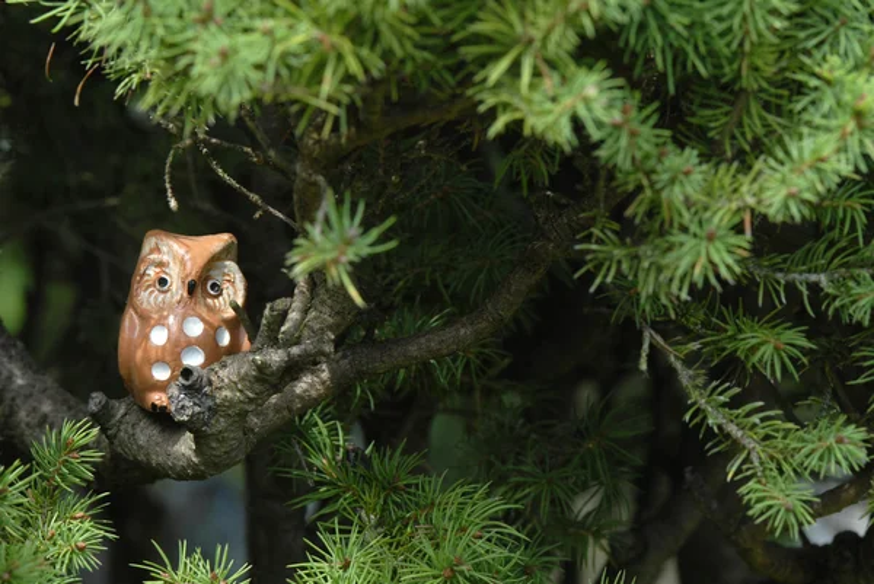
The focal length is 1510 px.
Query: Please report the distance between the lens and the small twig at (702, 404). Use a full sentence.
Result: From the viewpoint of this photo, the small twig at (702, 404) is 61.8 centimetres away.
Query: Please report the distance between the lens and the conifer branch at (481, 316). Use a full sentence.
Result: From the viewpoint of this photo, the conifer branch at (481, 316) is 65.0 centimetres away.
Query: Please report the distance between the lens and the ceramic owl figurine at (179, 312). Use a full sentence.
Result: From the viewpoint of this photo, the ceramic owl figurine at (179, 312) is 66.8 centimetres away.
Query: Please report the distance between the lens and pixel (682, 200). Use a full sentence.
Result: From the viewpoint of this photo, pixel (682, 200) is 53.9 centimetres away.
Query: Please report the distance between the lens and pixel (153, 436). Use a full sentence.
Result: From the viewpoint of this photo, pixel (153, 436) is 68.0 centimetres away.
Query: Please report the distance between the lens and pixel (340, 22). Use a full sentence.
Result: From the viewpoint of this photo, pixel (340, 22) is 51.0 centimetres away.
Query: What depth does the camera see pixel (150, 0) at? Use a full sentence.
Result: The depth of pixel (150, 0) is 52.5 centimetres.
